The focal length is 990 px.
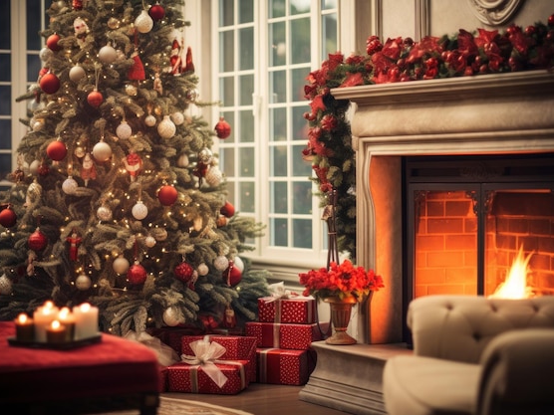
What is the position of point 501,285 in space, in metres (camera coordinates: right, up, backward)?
(1.10, -0.38, -4.87)

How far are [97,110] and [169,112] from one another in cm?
43

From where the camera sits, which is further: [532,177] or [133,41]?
[133,41]

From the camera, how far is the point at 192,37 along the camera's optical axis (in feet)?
23.3

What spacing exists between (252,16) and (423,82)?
2459 mm

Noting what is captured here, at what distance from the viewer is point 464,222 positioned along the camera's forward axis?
5067mm

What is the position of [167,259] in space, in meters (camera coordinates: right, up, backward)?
(-0.64, -0.31, -5.89)

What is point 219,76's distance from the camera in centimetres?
708

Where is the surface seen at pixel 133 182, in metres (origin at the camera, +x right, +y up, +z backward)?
(-0.83, 0.14, -5.74)

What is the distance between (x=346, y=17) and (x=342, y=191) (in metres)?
1.12

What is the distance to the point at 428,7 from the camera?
5081 mm

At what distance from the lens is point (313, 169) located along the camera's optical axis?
5.93m

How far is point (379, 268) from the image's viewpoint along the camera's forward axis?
17.0 ft

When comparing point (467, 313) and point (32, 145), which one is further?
point (32, 145)

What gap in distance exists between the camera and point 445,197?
5.12 meters

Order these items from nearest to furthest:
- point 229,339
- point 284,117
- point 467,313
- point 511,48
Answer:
point 467,313 < point 511,48 < point 229,339 < point 284,117

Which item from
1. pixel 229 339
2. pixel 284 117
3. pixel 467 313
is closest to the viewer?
pixel 467 313

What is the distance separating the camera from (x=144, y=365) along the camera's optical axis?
3500 millimetres

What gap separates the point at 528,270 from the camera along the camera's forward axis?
15.6 feet

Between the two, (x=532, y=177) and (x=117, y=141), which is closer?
(x=532, y=177)

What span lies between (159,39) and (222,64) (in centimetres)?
121

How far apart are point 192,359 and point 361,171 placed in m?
1.42

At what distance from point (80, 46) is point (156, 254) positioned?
51.0 inches
